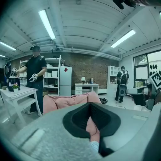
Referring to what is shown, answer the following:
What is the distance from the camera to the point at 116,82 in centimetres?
253.2

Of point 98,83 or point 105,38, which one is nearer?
point 105,38

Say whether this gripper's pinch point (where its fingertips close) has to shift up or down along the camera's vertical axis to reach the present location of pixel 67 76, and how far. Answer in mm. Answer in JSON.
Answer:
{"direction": "up", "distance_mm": 234}

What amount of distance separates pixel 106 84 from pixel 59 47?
11.886 ft

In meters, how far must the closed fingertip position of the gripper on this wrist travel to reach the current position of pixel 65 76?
2.111

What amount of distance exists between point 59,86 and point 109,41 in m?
2.980

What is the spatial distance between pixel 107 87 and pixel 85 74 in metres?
1.671

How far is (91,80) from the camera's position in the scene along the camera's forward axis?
8.317 feet

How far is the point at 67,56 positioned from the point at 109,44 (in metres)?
2.387

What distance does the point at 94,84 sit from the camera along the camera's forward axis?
2.436 meters

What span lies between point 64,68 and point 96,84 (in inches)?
68.08

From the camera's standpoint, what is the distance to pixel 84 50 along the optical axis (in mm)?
2306

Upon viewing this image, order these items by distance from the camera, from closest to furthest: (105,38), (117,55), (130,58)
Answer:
(105,38)
(130,58)
(117,55)

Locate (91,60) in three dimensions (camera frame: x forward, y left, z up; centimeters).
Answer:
(270.6, -62.0, 125.2)

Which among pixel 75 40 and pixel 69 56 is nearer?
pixel 75 40

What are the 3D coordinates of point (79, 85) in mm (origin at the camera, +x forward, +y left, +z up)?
(2212, 40, -256)

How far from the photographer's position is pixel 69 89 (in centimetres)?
214.7

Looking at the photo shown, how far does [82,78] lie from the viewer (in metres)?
2.260

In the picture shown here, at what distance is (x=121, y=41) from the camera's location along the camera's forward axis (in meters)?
1.030

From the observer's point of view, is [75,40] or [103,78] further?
[103,78]

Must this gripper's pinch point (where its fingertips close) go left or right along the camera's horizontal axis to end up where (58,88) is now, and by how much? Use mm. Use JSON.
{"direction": "left", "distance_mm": 1012}

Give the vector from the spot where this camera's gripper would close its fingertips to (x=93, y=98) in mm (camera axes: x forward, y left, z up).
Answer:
(463, -134, -182)

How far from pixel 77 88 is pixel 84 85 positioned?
342mm

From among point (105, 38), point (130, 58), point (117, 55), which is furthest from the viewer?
point (117, 55)

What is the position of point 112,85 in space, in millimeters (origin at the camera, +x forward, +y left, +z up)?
(2384, -1858, -325)

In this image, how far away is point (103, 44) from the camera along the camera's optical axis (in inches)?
72.50

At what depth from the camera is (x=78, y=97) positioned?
55.9cm
